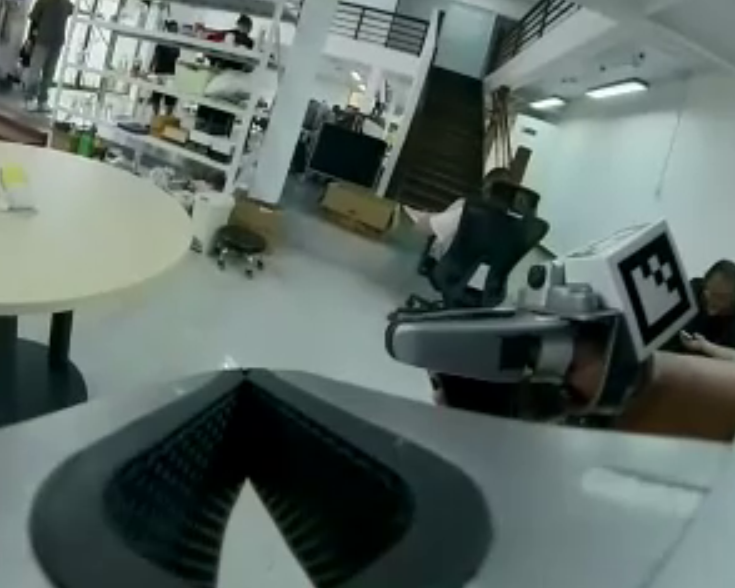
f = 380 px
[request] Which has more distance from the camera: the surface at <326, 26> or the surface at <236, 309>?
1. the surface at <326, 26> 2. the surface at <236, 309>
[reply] 1. the surface at <326, 26>
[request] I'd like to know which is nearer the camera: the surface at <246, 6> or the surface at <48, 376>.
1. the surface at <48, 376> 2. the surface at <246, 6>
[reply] 1. the surface at <48, 376>
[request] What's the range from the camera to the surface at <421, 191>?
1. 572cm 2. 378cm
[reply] 1. 572cm
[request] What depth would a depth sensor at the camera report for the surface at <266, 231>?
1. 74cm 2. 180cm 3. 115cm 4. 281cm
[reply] 4. 281cm
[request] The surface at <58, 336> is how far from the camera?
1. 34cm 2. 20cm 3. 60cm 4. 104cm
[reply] 4. 104cm
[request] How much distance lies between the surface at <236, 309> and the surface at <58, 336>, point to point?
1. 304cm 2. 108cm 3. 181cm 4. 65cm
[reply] 2. 108cm
